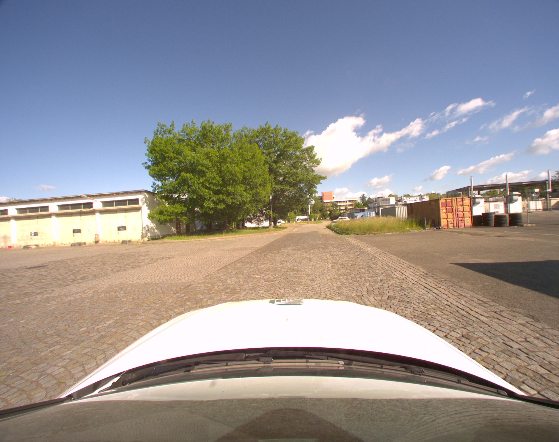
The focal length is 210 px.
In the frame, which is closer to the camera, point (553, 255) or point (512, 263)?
point (512, 263)

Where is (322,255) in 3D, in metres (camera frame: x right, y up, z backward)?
(1.58, -1.43, -8.55)

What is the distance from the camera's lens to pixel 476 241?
9582 mm

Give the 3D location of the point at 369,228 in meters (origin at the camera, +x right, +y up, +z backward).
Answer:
(7.60, -0.74, -18.50)

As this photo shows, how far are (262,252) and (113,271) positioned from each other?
19.1ft

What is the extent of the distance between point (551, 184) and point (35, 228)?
305 feet

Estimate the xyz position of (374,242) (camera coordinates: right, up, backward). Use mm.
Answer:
(5171, -1290, -11829)

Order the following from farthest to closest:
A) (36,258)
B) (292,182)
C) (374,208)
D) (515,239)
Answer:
(374,208) → (292,182) → (36,258) → (515,239)

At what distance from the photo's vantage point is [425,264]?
245 inches

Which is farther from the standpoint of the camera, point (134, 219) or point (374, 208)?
point (374, 208)

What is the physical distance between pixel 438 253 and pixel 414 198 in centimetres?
5436

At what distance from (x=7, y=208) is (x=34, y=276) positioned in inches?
1227

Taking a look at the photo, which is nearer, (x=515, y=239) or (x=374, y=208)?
(x=515, y=239)

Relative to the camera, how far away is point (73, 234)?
24.7 m

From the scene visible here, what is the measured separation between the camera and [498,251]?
23.6ft

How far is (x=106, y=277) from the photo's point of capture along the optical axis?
6646mm

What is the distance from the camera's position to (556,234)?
10103 millimetres

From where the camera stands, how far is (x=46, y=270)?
9077mm

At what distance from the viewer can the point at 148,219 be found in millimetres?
21390

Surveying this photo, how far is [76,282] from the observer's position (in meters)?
6.31

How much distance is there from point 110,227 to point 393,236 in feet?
94.8

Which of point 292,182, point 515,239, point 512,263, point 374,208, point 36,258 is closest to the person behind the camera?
point 512,263

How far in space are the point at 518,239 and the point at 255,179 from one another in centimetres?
1993
